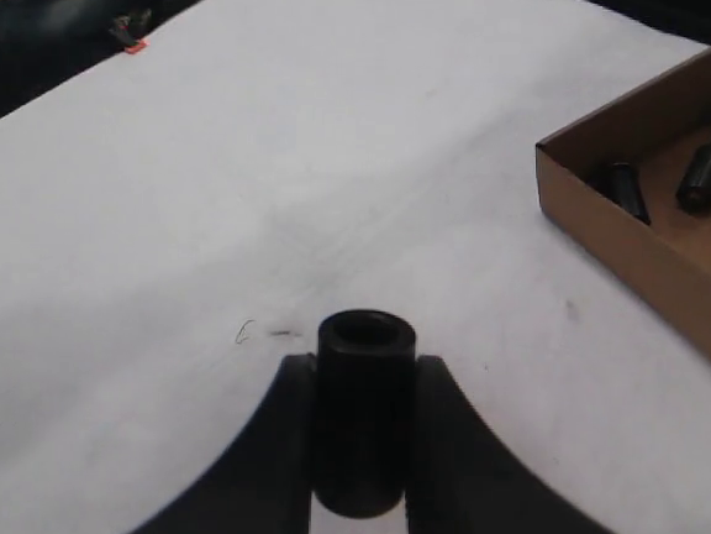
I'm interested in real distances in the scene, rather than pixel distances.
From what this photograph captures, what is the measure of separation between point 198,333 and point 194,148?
6.67 inches

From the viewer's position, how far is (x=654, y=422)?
0.858 ft

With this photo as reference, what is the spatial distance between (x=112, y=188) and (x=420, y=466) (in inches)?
16.44

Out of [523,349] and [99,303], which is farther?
[99,303]

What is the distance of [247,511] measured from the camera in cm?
6.9

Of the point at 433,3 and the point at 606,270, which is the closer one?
the point at 606,270

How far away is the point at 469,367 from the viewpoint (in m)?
0.296

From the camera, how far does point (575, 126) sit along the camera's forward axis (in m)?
0.309

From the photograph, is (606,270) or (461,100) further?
(461,100)

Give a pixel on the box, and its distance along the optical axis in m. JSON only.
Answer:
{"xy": [633, 233], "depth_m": 0.271}

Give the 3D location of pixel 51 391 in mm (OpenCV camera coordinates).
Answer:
(-172, 70, 350)

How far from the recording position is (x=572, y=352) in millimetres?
288

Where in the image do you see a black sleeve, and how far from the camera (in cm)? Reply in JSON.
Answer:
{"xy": [363, 413], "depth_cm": 10.3}

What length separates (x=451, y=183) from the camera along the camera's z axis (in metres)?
0.373

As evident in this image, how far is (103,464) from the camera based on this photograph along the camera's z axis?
31.3cm

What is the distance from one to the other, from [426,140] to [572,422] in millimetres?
207

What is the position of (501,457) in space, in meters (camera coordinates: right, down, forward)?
(0.019, 0.025, 0.082)

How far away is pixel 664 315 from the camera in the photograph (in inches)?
11.22
